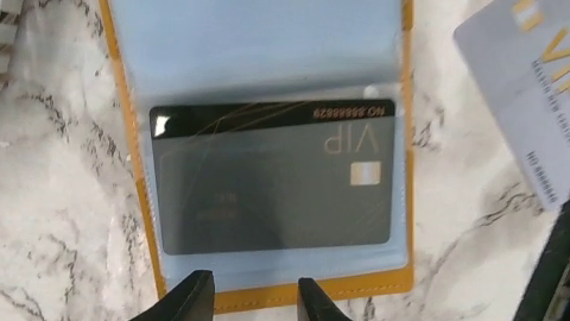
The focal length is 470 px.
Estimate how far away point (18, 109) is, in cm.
16.3
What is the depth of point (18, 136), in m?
0.17
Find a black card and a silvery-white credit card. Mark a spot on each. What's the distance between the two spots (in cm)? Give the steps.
Black card: at (253, 175), depth ≈ 16.6 cm
Silvery-white credit card: at (546, 52), depth ≈ 17.2 cm
Offset across the image ≈ 11.9 cm
Depth offset = 17.2 - 16.6 = 0.6 cm
Straight-line distance = sqrt(offset across the image^2 + depth offset^2) = sqrt(11.9^2 + 0.6^2) = 11.9 cm
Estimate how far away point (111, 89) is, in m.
0.16
